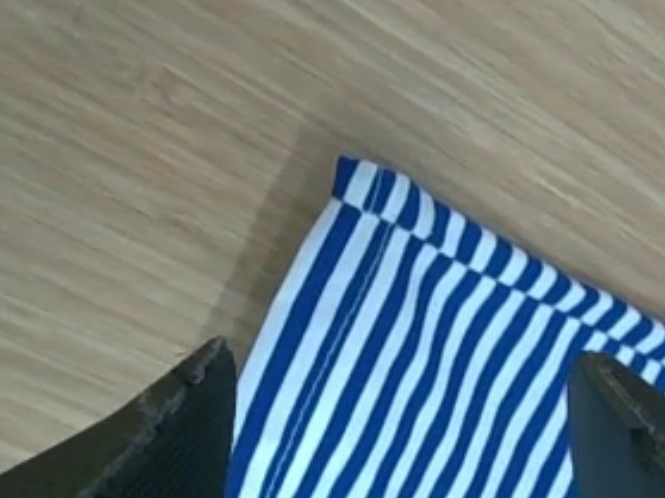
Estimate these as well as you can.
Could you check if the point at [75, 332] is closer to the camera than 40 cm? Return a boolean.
True

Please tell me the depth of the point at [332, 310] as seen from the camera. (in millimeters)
224 mm

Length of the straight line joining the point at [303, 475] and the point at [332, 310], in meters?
0.042 m

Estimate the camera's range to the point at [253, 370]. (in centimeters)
22.2 cm

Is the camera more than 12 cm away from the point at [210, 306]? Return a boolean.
True

